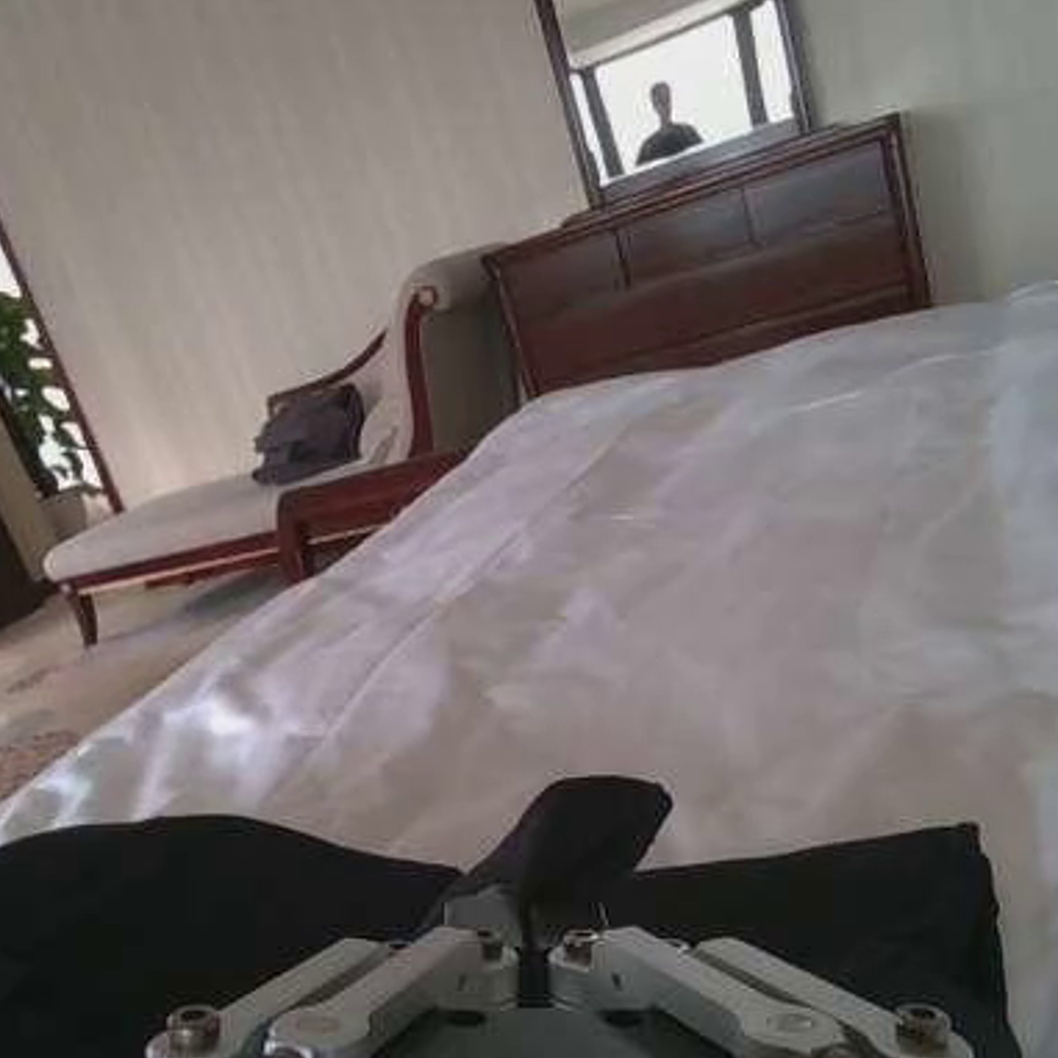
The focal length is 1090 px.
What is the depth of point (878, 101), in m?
3.059
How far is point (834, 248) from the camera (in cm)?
282.9
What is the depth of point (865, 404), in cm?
103.2
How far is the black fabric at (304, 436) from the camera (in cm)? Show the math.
Physical span: about 37.2 cm
Edge pixels: (260, 451), (363, 417)
Apparent span = sqrt((363 - 260)^2 + (451 - 417)^2) = 108 px
Distance = focal length * physical span / apparent span = 1090 * 37.2 / 108 = 375.4 cm
